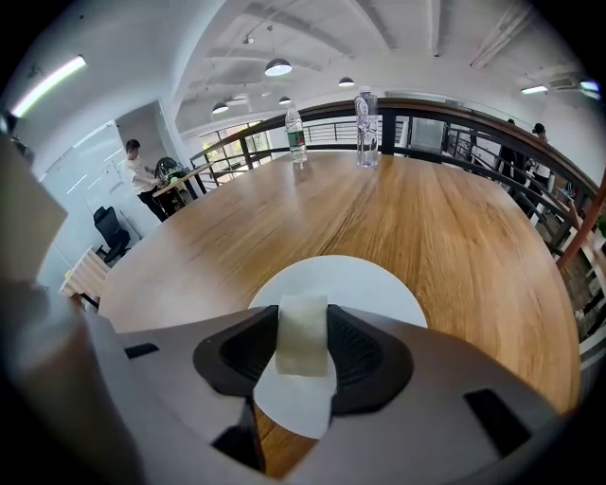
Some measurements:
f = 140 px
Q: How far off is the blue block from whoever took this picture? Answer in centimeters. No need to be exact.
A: blue block not found
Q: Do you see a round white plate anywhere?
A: yep
